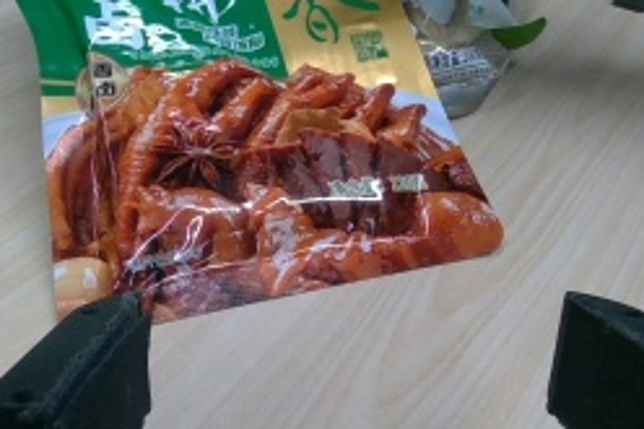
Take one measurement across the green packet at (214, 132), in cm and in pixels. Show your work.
Physical size ≈ 15.5 cm
Opposite edges: (45, 156), (436, 102)
Apparent size = √((436 - 45)² + (156 - 102)²) = 395 px
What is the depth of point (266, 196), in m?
0.202
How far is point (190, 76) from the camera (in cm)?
21.4
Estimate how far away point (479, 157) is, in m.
0.256
